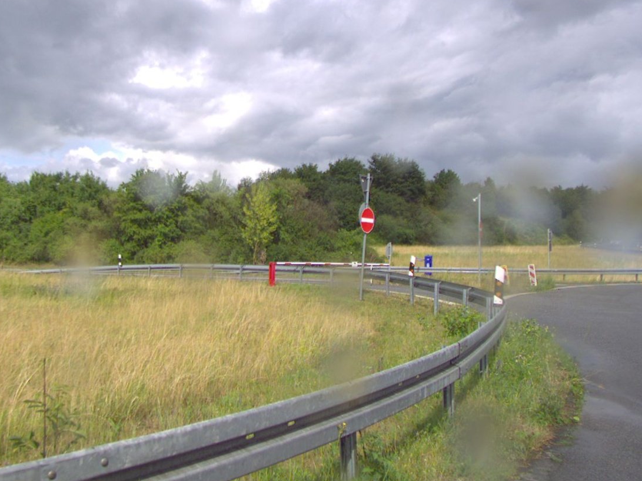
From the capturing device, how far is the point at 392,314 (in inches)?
592

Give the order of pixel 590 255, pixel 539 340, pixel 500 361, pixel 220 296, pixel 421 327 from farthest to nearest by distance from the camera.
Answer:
pixel 590 255 > pixel 220 296 > pixel 421 327 > pixel 539 340 > pixel 500 361

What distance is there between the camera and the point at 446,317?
1409cm

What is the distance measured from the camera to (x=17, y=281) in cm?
2564

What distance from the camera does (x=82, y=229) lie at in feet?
166

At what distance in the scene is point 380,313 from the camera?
15.4 m

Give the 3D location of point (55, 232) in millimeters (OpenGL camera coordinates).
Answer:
(-24119, 754, -50320)

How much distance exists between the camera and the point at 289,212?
5138cm

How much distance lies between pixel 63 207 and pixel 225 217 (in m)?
18.2

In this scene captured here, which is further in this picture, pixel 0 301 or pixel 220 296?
pixel 0 301

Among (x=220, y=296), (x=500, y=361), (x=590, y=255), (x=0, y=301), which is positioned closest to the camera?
(x=500, y=361)

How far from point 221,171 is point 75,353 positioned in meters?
46.8

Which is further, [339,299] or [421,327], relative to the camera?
[339,299]

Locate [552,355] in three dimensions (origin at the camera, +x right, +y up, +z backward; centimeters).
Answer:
(320, -156, -883)

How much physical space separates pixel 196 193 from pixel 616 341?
145 feet

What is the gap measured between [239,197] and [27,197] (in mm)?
23062

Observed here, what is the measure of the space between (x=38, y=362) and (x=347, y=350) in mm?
5075

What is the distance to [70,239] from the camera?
163ft

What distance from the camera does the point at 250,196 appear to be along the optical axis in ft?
166

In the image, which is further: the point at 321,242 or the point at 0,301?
the point at 321,242

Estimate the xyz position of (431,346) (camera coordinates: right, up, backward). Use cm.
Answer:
(180, -172, -1017)

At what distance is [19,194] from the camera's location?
2363 inches

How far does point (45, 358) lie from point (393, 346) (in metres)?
5.76
